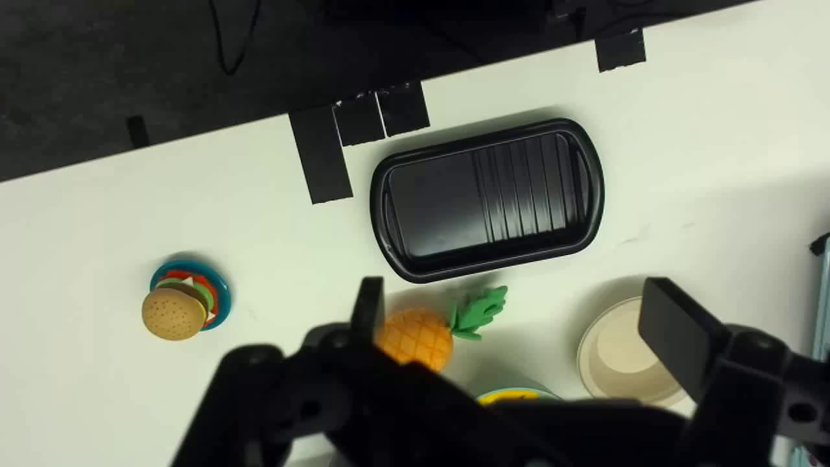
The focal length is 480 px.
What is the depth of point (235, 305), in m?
0.603
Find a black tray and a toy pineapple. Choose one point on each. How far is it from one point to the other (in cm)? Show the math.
Black tray: pixel (485, 200), depth: about 55.0 cm
Toy pineapple: pixel (413, 338), depth: about 53.5 cm
Offset across the image: about 17.7 cm
Depth offset = 55.0 - 53.5 = 1.5 cm
Distance = sqrt(offset across the image^2 + depth offset^2) = sqrt(17.7^2 + 1.5^2) = 17.8 cm
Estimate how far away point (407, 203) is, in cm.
55.3
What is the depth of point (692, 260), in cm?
57.2
